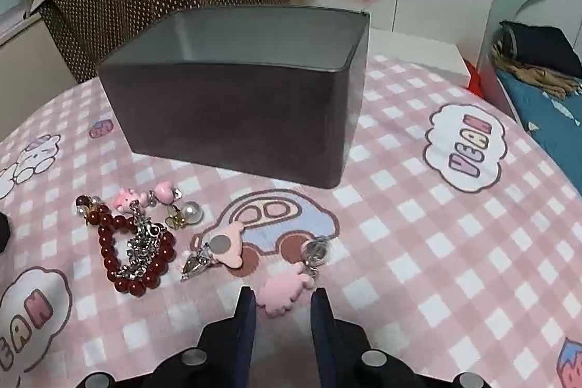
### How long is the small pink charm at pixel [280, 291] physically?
2.4 cm

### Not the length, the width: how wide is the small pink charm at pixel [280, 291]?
1.4 cm

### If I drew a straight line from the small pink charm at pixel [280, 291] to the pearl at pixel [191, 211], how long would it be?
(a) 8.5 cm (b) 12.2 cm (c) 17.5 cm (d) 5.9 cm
(d)

